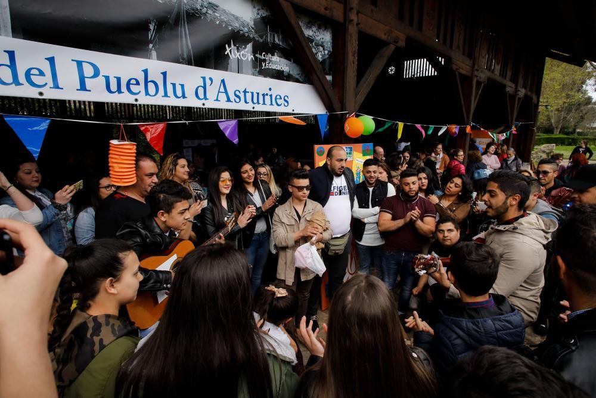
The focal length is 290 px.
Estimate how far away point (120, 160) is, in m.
2.41
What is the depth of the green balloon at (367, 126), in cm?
463.3
